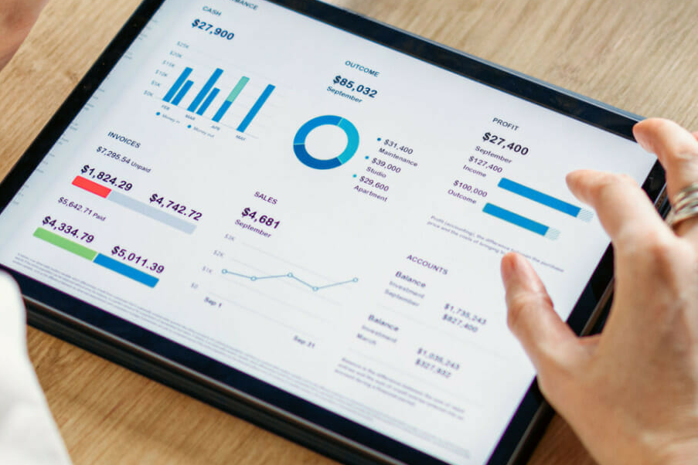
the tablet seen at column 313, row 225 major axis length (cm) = 22.1
